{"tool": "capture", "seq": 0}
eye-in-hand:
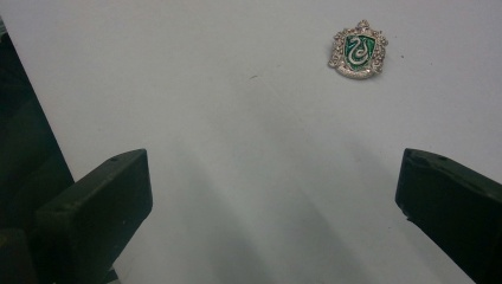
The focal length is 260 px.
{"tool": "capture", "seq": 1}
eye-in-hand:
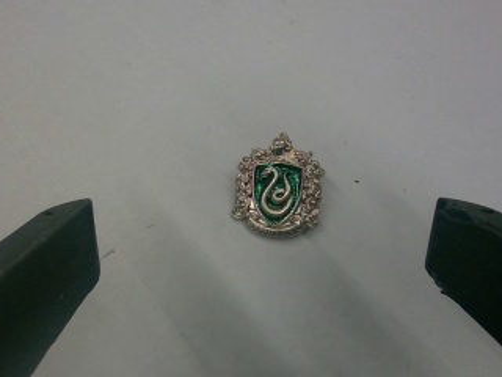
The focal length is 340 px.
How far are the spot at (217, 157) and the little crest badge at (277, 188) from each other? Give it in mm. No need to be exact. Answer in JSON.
{"answer_mm": 33}
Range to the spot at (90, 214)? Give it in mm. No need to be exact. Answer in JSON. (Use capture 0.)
{"answer_mm": 62}
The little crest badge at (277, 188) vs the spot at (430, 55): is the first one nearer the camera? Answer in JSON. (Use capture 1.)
{"answer": true}
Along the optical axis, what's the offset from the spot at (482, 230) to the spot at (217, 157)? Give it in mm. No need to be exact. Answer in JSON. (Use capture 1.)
{"answer_mm": 70}
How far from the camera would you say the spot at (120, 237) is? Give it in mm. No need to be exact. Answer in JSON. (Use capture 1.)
{"answer_mm": 131}
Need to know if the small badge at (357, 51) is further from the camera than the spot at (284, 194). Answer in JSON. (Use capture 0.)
{"answer": true}
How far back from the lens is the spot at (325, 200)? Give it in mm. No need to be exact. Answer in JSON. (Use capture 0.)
{"answer_mm": 133}
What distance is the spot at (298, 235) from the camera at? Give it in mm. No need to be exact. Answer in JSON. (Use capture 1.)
{"answer_mm": 132}
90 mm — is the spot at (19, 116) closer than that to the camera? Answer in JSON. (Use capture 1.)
{"answer": false}
